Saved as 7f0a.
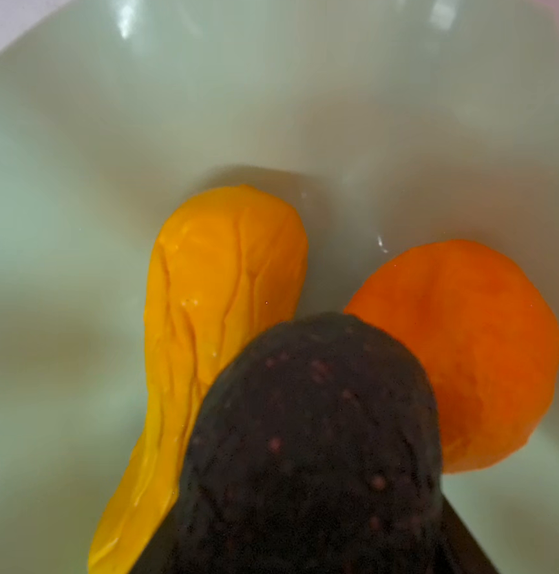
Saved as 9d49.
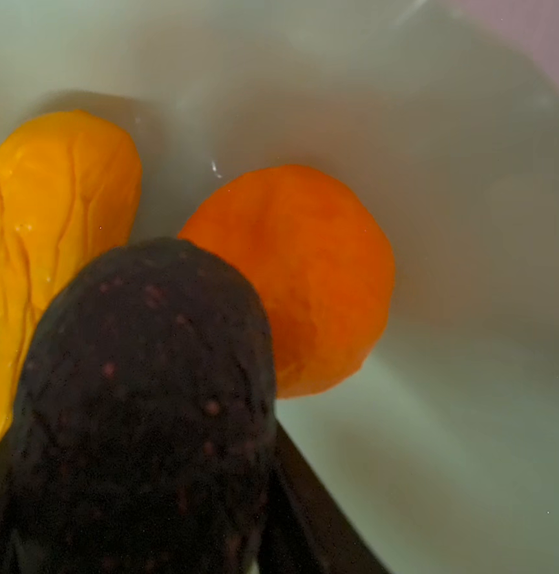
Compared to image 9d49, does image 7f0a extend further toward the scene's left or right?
Left.
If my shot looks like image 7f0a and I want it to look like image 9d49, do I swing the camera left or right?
Right.
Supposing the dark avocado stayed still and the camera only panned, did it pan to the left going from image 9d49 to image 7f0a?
Yes.
